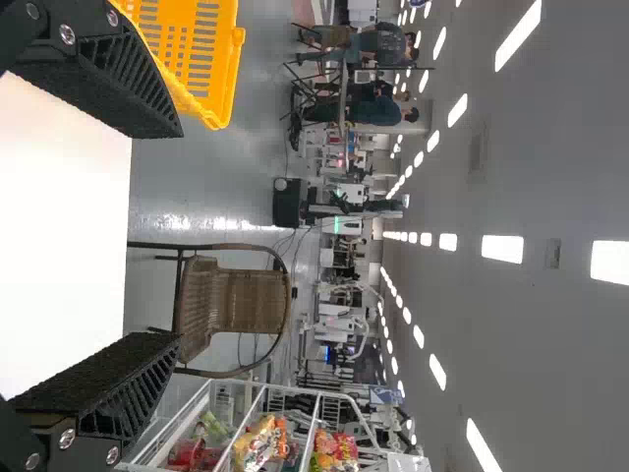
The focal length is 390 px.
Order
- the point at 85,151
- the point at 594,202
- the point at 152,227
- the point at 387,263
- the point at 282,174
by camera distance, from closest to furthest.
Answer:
1. the point at 85,151
2. the point at 152,227
3. the point at 594,202
4. the point at 282,174
5. the point at 387,263

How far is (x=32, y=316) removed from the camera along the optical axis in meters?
0.460

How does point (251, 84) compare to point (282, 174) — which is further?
point (282, 174)

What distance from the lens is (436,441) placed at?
21.246 feet

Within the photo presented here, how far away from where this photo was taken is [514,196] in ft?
13.604

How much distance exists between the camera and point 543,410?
10.636ft

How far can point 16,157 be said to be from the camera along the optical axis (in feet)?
1.380

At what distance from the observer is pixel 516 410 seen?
12.316 ft

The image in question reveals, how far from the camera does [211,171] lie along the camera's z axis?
107.16 inches

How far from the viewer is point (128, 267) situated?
182.6 cm

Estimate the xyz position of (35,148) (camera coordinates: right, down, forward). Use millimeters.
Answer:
(-328, -99, 445)

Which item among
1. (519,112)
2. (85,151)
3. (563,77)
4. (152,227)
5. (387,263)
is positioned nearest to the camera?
(85,151)

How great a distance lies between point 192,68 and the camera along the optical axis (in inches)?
19.92

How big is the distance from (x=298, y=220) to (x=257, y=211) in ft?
2.476

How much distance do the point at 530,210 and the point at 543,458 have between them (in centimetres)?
218.5

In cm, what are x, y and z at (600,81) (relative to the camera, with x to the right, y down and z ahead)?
(205.5, -111.9, 280.4)

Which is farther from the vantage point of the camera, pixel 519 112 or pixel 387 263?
pixel 387 263

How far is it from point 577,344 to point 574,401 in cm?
42.3

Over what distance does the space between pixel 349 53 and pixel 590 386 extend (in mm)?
4645

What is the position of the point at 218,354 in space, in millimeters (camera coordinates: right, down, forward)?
(-825, 997, 3185)

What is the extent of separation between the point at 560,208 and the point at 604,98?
2.936 feet

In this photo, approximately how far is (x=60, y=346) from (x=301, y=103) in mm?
5230

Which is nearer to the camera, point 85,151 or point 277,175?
point 85,151
